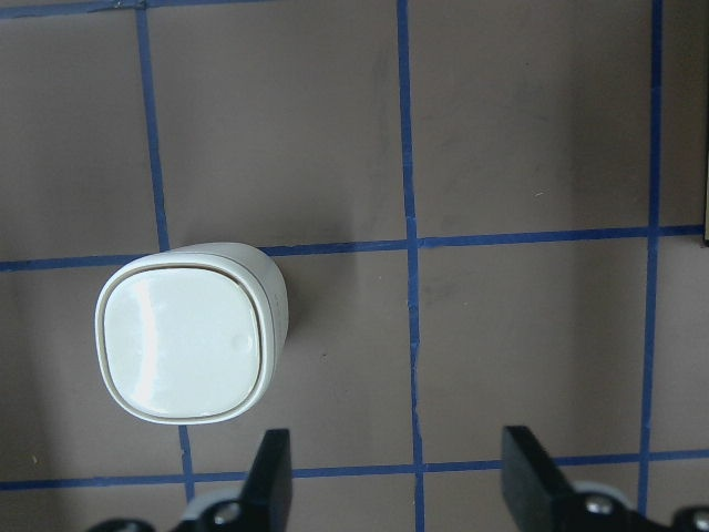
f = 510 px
From the camera, how far is pixel (557, 233)?
a) 0.71 metres b) 0.49 metres
Answer: b
Estimate the distance that separates pixel (381, 22) and pixel (173, 105).
a) 0.21 metres b) 0.11 metres
Answer: a
distance from pixel (291, 357) to pixel (511, 204)?
a) 0.10 metres b) 0.42 metres c) 0.16 metres d) 0.26 metres
Answer: d
Work out how far pixel (308, 181) is from the camera's viewpoint.
a) 0.49 metres b) 0.28 metres c) 0.16 metres
Answer: a
How far is it from pixel (308, 181) over to pixel (557, 233)?
a) 0.68 metres b) 0.34 metres c) 0.48 metres d) 0.24 metres
Answer: d
Give me the depth of pixel (381, 22).
a) 0.46 metres b) 0.12 metres c) 0.23 metres
Answer: a
How far is pixel (291, 357) from me, looking through this camera?
a) 2.21 metres b) 0.51 metres c) 1.07 metres d) 0.25 metres
Answer: b
